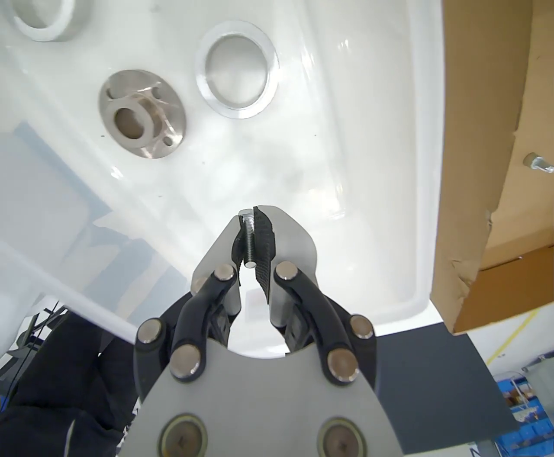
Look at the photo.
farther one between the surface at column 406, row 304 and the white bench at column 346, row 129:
the white bench at column 346, row 129
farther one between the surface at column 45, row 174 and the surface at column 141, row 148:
the surface at column 45, row 174
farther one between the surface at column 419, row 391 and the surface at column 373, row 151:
the surface at column 419, row 391
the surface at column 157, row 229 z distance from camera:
8 inches
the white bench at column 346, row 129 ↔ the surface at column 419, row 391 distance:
38 inches
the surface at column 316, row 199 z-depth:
7 inches
